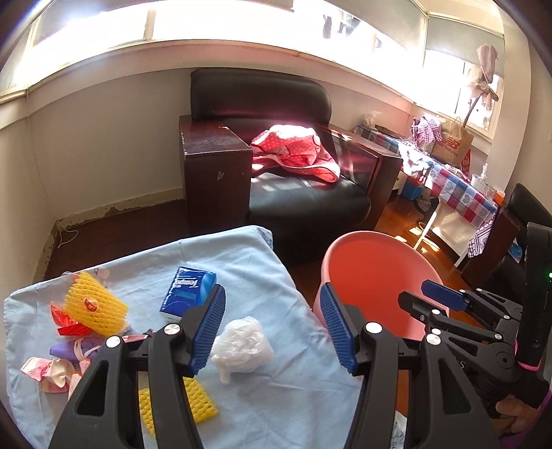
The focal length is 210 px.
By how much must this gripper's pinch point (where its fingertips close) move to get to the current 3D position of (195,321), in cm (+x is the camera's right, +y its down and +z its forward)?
(-3.4, 0.3, -4.7)

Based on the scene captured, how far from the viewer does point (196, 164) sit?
1.587ft

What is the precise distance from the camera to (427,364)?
0.051 metres

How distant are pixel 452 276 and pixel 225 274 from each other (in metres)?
1.486

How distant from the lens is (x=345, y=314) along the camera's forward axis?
8.8 centimetres

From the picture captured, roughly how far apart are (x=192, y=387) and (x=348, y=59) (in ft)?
5.730

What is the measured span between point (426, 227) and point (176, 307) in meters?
1.611

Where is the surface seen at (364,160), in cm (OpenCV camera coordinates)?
(39.3, -32.2, 83.1)

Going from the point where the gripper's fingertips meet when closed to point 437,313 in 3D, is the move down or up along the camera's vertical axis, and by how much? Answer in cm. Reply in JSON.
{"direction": "down", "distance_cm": 2.7}

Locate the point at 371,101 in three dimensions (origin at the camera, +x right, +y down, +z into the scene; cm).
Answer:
(83.1, -112.5, 141.1)

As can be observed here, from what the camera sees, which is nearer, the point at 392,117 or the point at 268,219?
the point at 268,219

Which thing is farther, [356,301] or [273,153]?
[273,153]

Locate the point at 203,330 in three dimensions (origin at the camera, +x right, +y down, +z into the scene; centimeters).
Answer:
(-3.1, 4.2, 8.2)

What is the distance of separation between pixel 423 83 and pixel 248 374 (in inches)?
103.55

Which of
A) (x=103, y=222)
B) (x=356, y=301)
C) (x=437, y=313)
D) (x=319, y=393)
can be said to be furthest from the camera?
(x=103, y=222)

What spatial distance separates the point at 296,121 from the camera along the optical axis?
1032mm

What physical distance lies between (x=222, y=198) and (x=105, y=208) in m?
1.020

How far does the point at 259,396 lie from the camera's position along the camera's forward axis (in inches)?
6.88

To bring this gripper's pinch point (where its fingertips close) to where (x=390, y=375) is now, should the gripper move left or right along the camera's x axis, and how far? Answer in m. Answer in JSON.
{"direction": "right", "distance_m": 0.038}

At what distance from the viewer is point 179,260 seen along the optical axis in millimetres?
294

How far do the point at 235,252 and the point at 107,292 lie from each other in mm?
198

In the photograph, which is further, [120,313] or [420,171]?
[420,171]

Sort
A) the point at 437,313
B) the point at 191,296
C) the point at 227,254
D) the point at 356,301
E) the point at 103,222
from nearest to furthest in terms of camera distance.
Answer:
1. the point at 437,313
2. the point at 191,296
3. the point at 227,254
4. the point at 356,301
5. the point at 103,222

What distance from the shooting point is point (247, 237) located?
0.340 metres

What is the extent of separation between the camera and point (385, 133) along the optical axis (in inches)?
58.69

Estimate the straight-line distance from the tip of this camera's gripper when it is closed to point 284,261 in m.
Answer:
0.710

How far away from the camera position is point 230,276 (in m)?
0.293
